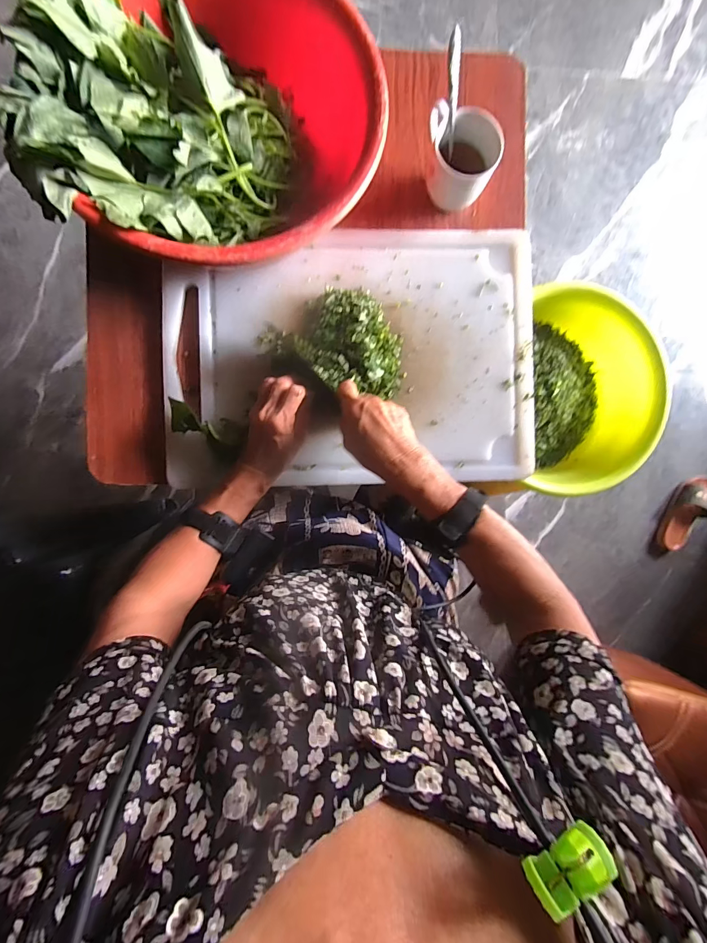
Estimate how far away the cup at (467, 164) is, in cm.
47.9
